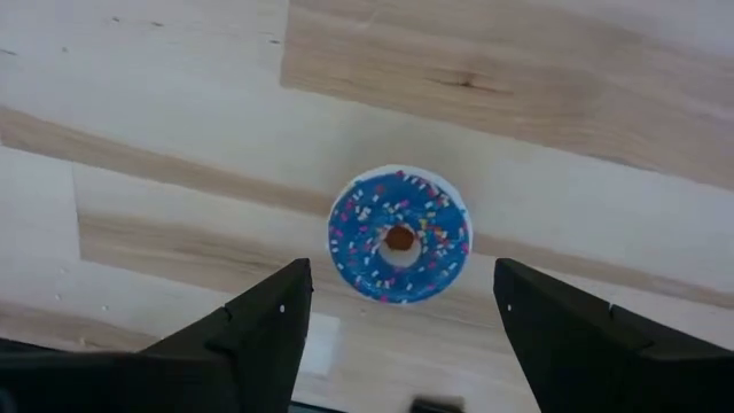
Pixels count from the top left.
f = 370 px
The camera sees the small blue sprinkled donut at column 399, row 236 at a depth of 4.8 inches.
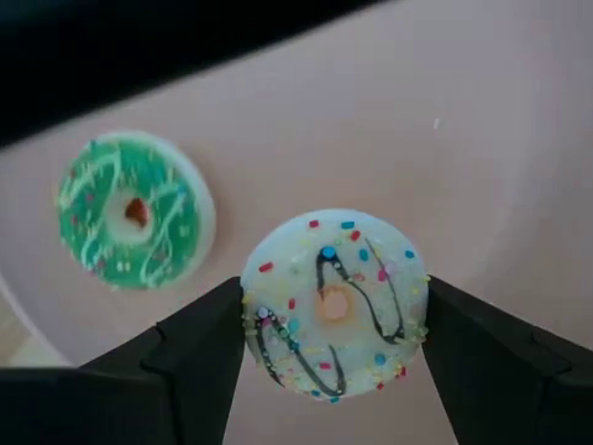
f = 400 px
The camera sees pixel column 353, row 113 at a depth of 4.5 inches.
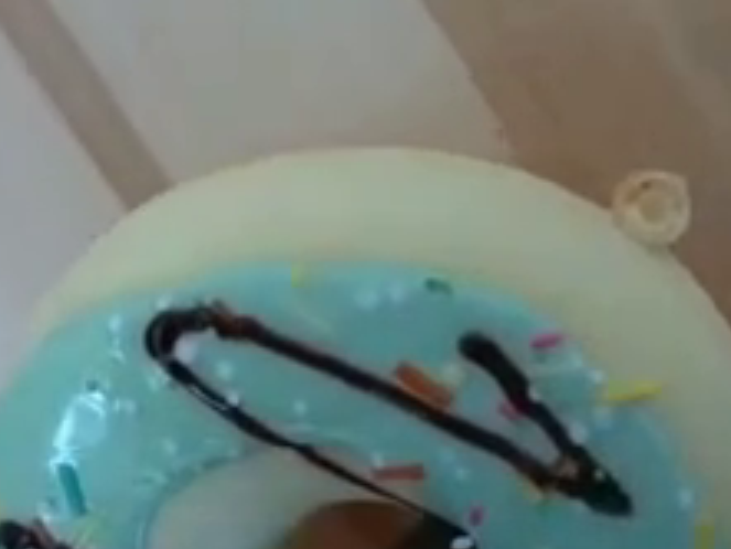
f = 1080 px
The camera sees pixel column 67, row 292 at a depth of 3.8 inches.
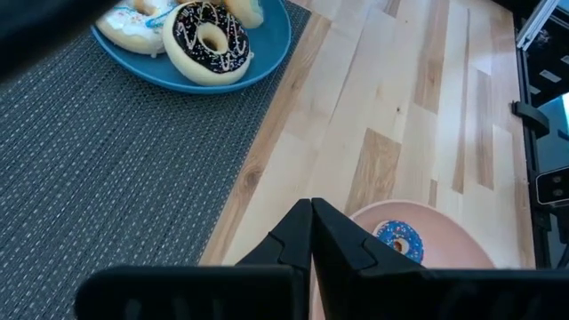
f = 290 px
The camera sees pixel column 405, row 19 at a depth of 17.7 inches.
